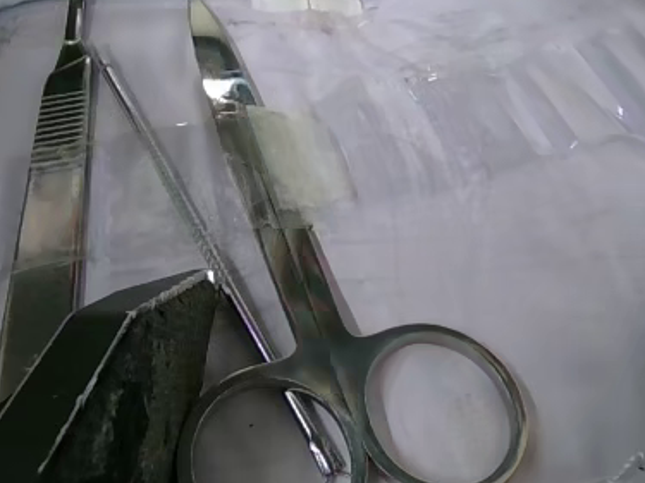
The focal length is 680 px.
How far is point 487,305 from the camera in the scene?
104mm

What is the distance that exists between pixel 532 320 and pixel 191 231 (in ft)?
0.187

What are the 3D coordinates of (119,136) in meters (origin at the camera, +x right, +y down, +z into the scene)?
(-0.038, -0.020, 0.131)

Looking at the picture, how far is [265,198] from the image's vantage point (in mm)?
118

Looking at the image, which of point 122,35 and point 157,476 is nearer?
point 157,476

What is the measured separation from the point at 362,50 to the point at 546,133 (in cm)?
4.6

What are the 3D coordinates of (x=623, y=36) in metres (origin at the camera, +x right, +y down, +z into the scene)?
(0.064, -0.044, 0.139)

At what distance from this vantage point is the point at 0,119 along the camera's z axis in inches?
5.33

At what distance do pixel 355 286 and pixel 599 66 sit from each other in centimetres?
7.3

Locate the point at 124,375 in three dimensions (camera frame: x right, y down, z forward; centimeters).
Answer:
(-2.0, 1.4, 7.0)

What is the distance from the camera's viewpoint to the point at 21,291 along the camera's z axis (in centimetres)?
10.5

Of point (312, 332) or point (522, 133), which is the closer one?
point (312, 332)

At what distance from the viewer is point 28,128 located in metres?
0.133

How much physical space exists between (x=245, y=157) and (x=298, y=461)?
0.187 feet

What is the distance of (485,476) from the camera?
86 millimetres

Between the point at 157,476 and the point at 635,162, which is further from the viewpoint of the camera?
the point at 635,162

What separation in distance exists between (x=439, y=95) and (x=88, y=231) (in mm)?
70

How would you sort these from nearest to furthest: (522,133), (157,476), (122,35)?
1. (157,476)
2. (522,133)
3. (122,35)

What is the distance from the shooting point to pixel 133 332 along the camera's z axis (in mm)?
73

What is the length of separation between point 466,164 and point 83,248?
0.066 meters

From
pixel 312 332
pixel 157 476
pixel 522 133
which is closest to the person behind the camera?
pixel 157 476

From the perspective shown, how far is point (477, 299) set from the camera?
0.342ft

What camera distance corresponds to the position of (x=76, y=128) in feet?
0.430
